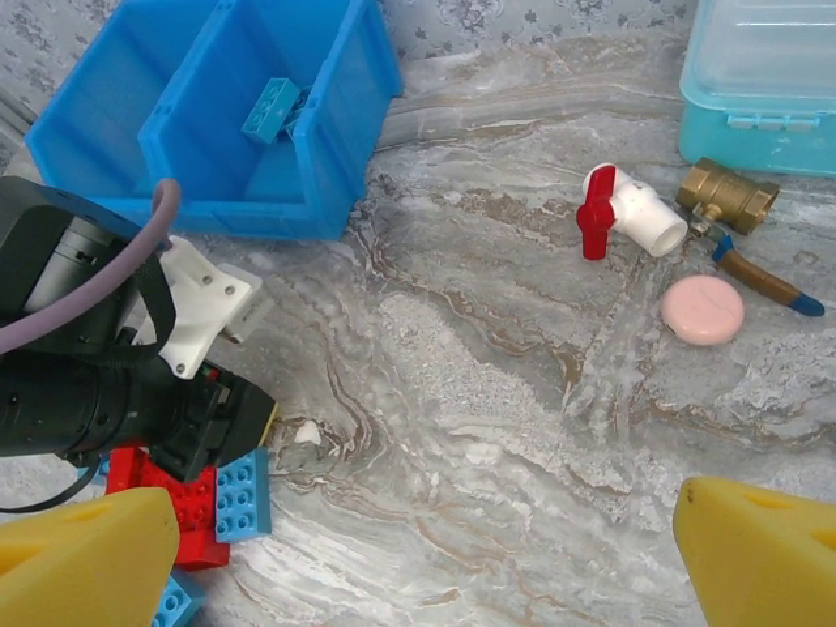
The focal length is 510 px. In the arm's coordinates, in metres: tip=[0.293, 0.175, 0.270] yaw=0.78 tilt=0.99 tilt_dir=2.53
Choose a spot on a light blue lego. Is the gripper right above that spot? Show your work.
Light blue lego: at (242, 503)
Where the gripper would land: (540, 573)
Gap right in the image ≈ -0.194 m
Gap up in the image ≈ 0.048 m
Image right, in the arm's axes = (cos(yaw), sin(yaw)) = (cos(0.78), sin(0.78)) = (0.711, 0.703)
Image up, in the arm's axes = (-sin(yaw), cos(yaw)) = (-0.703, 0.711)
Move = gap right × image right + gap up × image up = -0.194 × (0.711, 0.703) + 0.048 × (-0.703, 0.711) = (-0.172, -0.102) m
New position = tip + move = (0.293, 0.175) + (-0.172, -0.102) = (0.121, 0.073) m
Distance to move = √((-0.172)² + (-0.102)²) = 0.200 m
Lined up (within 0.02 m)? 0.200 ≥ 0.02, so no
